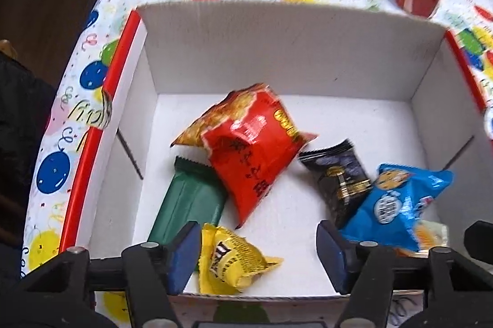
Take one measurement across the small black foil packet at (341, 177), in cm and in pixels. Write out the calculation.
Real size: about 4.0 cm
Edges: (319, 190), (362, 166)
Apparent size = sqrt((362 - 319)^2 + (190 - 166)^2) = 49 px
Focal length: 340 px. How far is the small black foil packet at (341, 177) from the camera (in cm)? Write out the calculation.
Distance from the camera = focal length * real size / apparent size = 340 * 4.0 / 49 = 27.8 cm
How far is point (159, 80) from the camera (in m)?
0.314
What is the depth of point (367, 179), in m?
0.259
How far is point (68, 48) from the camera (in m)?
1.430
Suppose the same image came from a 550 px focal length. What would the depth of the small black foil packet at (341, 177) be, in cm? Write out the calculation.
Distance from the camera = focal length * real size / apparent size = 550 * 4.0 / 49 = 44.9 cm
